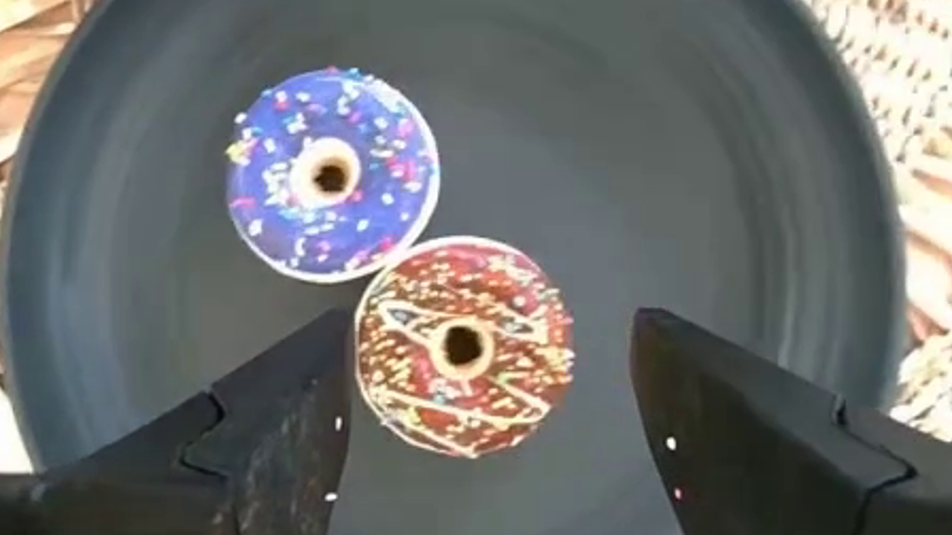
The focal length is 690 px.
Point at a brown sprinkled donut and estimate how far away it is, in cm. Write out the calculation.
Pixel: (462, 319)
Endpoints: (464, 238), (464, 457)
Span in the image = 457 - 238 = 219 px
Physical span ≈ 4.7 cm
Depth = focal length * physical span / span in the image = 690 * 4.7 / 219 = 14.8 cm
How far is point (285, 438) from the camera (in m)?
0.070
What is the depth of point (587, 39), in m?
0.169
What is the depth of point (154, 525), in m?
0.044
